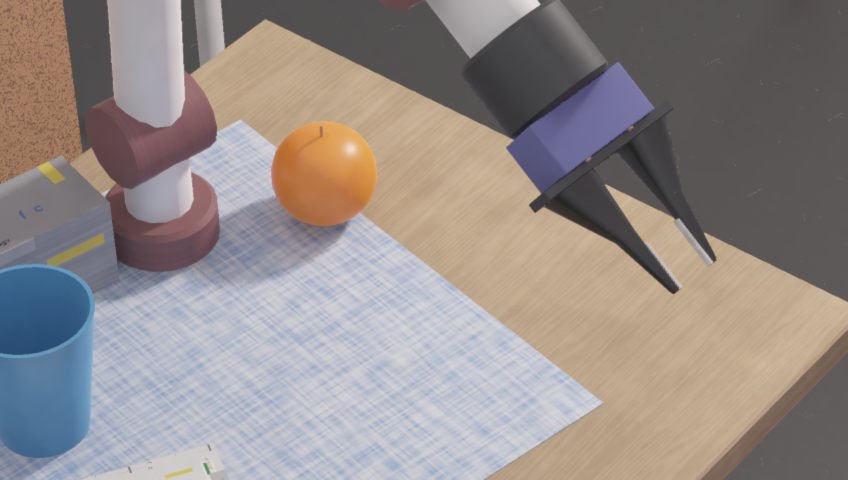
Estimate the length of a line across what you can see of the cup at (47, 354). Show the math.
True size ~ 12.8 cm
Edges: (47, 265), (47, 456)
Apparent size = 456 - 265 = 191 px
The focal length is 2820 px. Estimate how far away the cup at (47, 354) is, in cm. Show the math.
Depth = focal length * true size / apparent size = 2820 * 12.8 / 191 = 189.0 cm
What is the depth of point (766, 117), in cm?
313.3
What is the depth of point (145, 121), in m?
1.94
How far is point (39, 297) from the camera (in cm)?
188.1
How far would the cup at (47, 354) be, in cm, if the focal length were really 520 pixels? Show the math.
Depth = focal length * true size / apparent size = 520 * 12.8 / 191 = 34.8 cm
